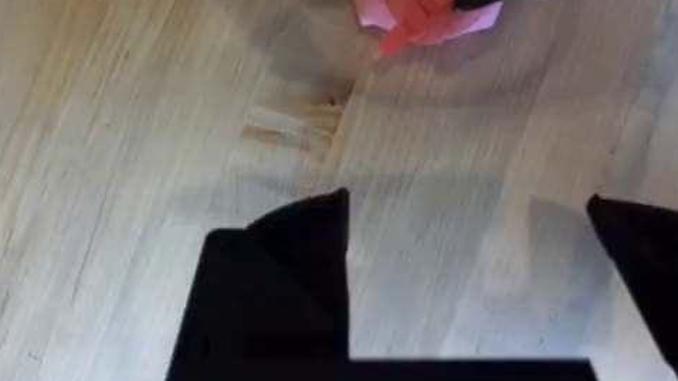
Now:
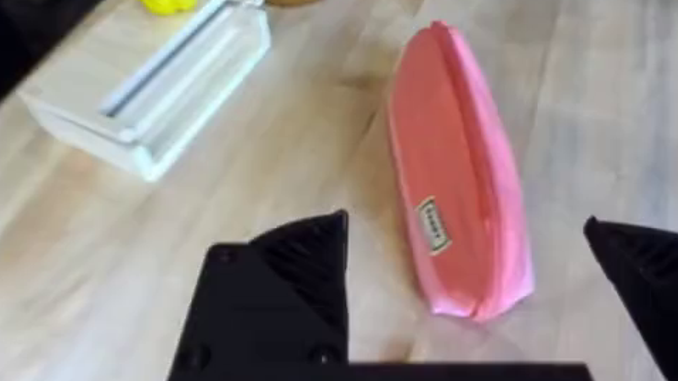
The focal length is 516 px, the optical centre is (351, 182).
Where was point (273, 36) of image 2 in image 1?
out of view
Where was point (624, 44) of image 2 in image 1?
out of view
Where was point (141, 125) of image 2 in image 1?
out of view
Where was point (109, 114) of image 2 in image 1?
out of view
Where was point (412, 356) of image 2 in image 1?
[349, 130]
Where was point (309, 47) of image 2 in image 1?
out of view
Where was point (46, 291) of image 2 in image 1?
out of view
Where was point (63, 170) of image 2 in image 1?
out of view
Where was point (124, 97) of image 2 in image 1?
out of view
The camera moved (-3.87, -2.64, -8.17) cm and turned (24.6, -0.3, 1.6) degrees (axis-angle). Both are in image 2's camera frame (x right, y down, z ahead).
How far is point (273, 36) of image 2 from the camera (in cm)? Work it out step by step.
In image 1: out of view, so can't triangulate
Depth by eye ≈ 48.0 cm
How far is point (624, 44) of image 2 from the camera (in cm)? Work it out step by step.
In image 1: out of view, so can't triangulate
Depth by eye ≈ 47.8 cm
